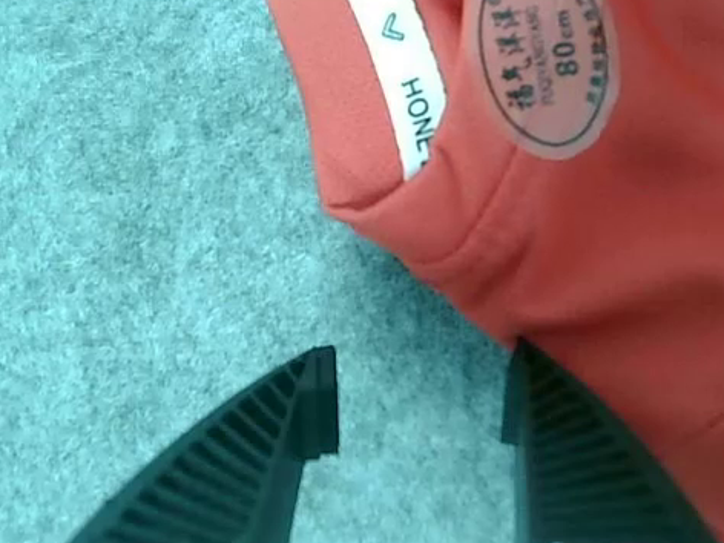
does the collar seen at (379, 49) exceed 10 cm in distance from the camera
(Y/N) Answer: Y.
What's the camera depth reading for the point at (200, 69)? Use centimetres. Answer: 16.3 cm.
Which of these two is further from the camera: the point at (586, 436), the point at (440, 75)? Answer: The point at (440, 75).
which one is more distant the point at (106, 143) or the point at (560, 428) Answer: The point at (106, 143).
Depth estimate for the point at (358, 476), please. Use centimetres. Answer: 15.2 cm.
